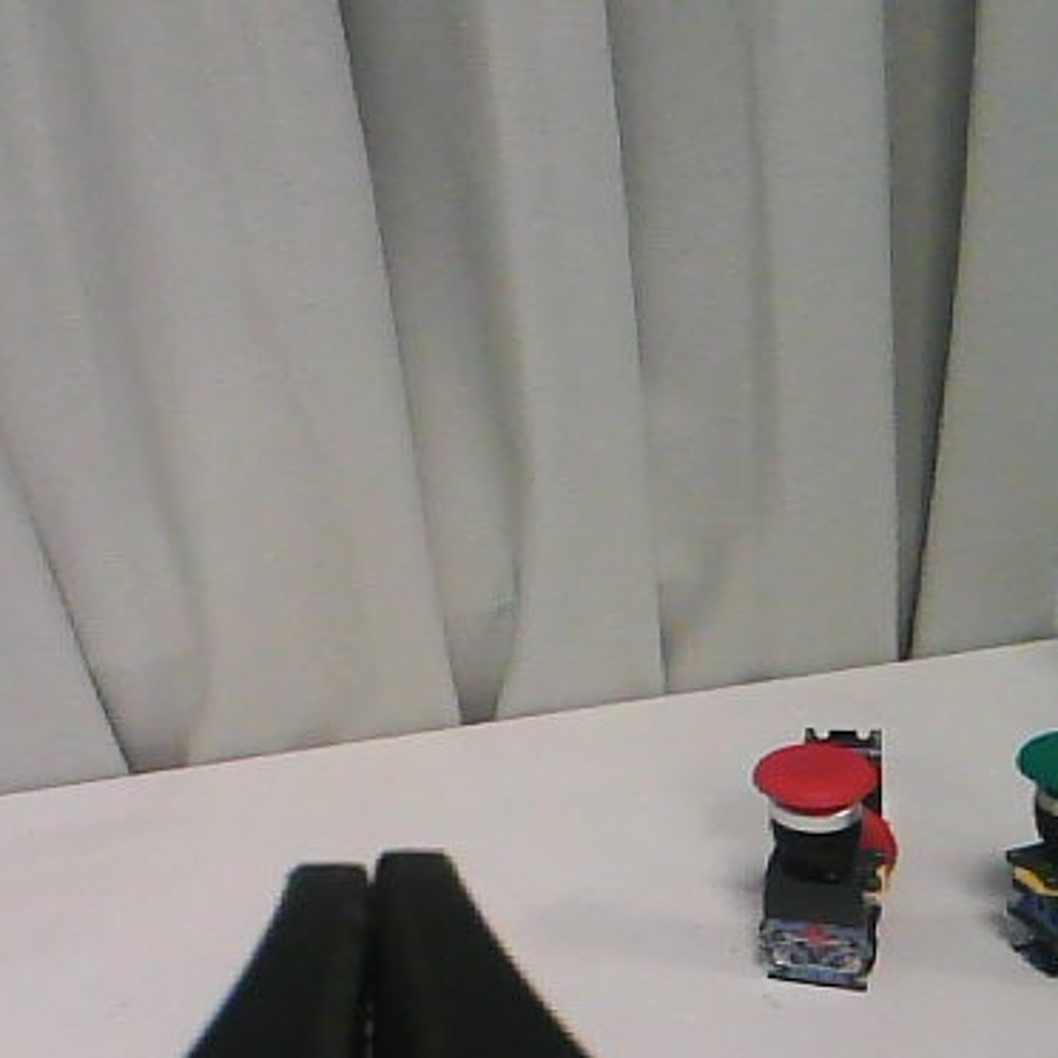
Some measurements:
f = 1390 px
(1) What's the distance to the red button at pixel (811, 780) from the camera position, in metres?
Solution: 0.449 metres
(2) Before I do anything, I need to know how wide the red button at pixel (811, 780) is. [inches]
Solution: 1.5 inches
